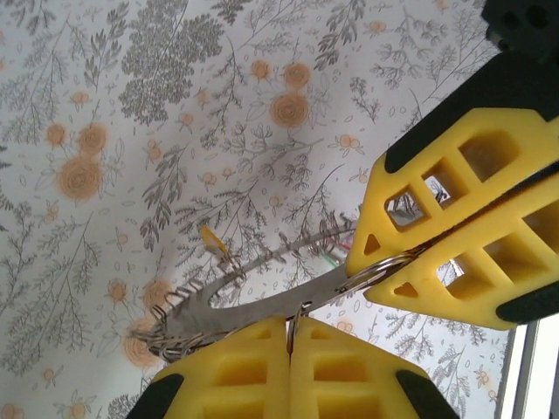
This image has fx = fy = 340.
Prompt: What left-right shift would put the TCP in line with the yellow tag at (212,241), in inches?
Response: Left: 2.7 in.

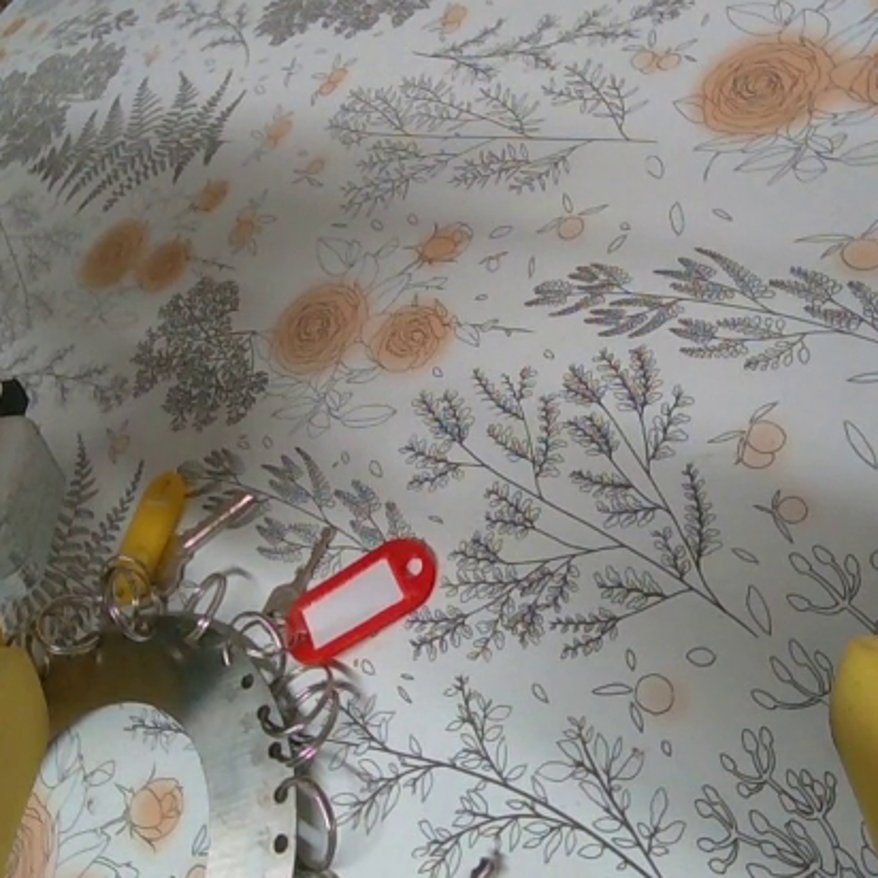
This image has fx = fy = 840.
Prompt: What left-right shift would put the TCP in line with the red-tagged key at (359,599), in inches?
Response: Left: 0.8 in.

